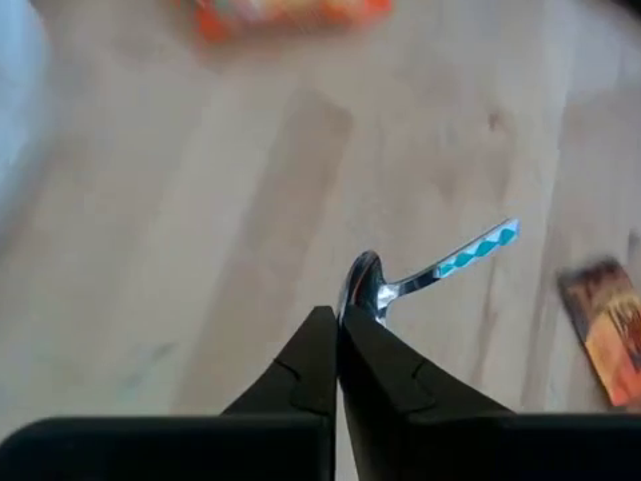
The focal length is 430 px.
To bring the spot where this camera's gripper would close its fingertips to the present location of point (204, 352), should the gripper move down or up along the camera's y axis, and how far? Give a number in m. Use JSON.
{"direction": "down", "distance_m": 0.043}

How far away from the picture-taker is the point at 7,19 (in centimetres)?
17.0

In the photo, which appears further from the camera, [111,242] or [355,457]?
[111,242]

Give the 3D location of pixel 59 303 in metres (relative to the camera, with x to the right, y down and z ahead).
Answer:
(-0.136, 0.033, 0.215)

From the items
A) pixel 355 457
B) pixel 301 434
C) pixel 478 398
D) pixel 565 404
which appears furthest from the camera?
pixel 565 404

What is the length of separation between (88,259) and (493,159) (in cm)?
30.4

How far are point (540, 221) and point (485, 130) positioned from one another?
86 millimetres

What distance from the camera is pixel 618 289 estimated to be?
1.200ft

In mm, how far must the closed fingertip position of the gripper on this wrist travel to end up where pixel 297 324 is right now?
159

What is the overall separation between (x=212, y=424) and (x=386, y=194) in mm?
284

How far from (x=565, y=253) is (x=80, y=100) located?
1.226 ft

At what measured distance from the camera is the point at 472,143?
352 millimetres

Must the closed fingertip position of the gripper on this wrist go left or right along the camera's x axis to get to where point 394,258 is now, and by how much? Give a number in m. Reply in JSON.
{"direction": "right", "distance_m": 0.048}

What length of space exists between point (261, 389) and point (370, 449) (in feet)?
0.081

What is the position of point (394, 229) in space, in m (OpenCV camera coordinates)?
(0.051, -0.008, 0.306)

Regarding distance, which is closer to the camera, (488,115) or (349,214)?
(349,214)

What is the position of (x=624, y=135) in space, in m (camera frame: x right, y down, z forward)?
(0.290, -0.100, 0.433)

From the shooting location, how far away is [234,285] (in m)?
0.253

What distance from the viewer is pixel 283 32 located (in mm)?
302

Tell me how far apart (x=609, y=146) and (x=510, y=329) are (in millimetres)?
220

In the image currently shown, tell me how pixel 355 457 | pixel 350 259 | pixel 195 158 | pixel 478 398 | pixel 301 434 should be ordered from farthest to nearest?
pixel 350 259 → pixel 195 158 → pixel 355 457 → pixel 478 398 → pixel 301 434

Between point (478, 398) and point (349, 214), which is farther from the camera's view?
point (349, 214)

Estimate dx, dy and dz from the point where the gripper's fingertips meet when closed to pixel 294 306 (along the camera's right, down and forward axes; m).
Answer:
(-0.019, 0.020, 0.156)

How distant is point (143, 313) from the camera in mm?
230

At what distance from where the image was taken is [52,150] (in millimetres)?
227

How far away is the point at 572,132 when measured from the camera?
0.403 meters

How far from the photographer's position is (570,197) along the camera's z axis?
38.5 centimetres
